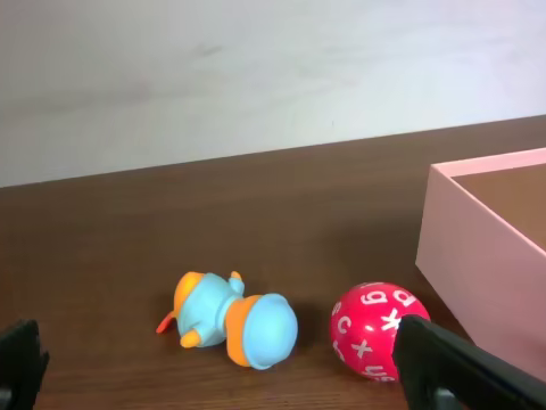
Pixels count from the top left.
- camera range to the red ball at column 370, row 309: 238mm
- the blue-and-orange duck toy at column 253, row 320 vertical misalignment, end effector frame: 110mm down
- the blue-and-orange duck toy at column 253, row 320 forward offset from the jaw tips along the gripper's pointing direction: 123mm
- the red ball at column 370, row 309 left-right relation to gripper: right
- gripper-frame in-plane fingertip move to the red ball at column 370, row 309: 95mm right; 93mm down
